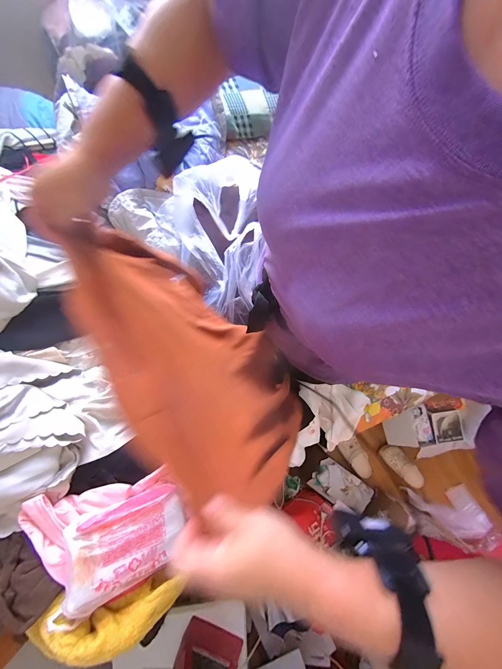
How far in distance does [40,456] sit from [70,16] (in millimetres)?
1276

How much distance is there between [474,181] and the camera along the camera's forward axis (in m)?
0.118

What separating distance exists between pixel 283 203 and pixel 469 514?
1.710 meters

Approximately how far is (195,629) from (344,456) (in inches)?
31.82

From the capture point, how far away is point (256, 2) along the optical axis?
215 mm

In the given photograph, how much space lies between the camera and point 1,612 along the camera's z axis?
48.4cm

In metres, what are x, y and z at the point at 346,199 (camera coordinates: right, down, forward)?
(0.068, -0.096, 0.176)

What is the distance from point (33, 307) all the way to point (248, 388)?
0.559 meters

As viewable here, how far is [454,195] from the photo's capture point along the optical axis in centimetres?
12.7

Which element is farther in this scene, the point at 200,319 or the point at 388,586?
the point at 200,319

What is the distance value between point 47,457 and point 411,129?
0.776 m

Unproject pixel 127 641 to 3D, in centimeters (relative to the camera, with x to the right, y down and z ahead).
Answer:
(-24.8, 61.8, 50.0)

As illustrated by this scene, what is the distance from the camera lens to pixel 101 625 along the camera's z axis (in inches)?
19.75

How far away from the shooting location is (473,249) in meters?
0.129

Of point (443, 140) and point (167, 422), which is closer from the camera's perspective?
point (443, 140)

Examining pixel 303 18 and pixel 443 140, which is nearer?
pixel 443 140

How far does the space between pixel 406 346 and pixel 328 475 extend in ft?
4.090

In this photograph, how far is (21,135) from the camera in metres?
0.710

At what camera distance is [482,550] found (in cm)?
112.9

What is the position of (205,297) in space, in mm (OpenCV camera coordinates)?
(-119, -95, 641)

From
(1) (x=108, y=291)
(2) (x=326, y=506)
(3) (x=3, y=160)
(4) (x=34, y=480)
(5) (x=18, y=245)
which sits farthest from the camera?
(2) (x=326, y=506)

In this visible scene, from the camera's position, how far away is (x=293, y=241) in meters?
0.236

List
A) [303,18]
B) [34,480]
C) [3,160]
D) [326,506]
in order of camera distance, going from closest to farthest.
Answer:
[303,18]
[34,480]
[3,160]
[326,506]
